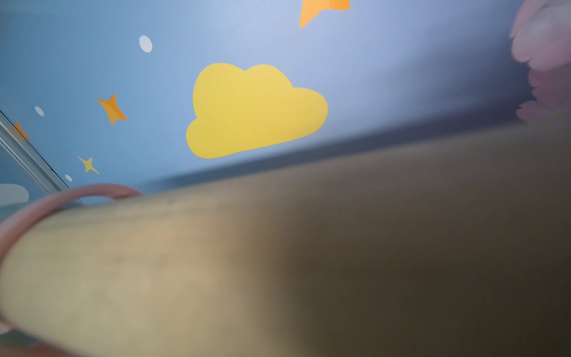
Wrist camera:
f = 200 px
how far away is pixel (147, 168) from the camera in this shot
No need to be exact. -> Around 44 centimeters.
Calculate the distance from pixel (256, 28) to pixel (236, 76). No need to be exact. -> Roughly 7 centimeters in a straight line.
Estimate the distance from the camera to pixel (205, 68). No need to be exact. -> It's 30 centimeters away.
Does pixel (289, 106) appear closer to the camera than pixel (307, 282) in this picture? Yes or no? -> no
Is the camera more than 10 centimeters away from pixel (256, 28)? Yes or no? -> yes
If you stretched a string from pixel (289, 106) straight to pixel (480, 128), how long would it be? No need to be exact. -> I get 25 centimeters.
Pixel (480, 128) is less than 20 centimeters from camera, true? Yes or no? -> no
depth of pixel (236, 76)
No need to be exact. -> I'd estimate 30 centimeters.
